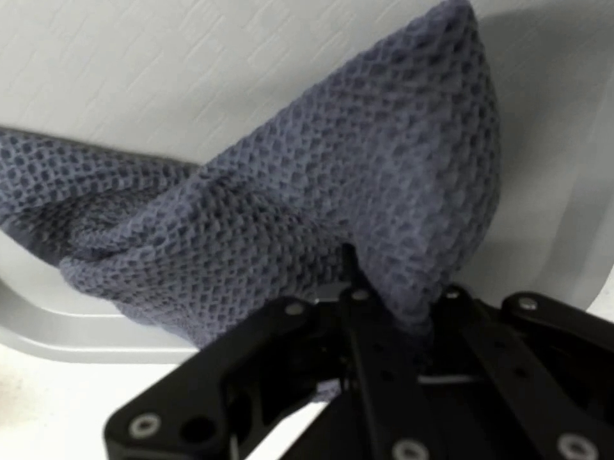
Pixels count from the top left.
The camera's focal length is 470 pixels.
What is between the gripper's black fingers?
A bunched part of the gray cloth
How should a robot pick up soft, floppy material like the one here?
Pinch a fold and lift gently
how far away is the gray cloth located at (252,237) from the camera in this shot
Tell me briefly.
16.0 centimetres or so.
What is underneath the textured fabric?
A pale tray with rounded corners
Tell me the distance from the camera to pixel (101,378). Tell me briefly.
Approximately 27.3 centimetres.
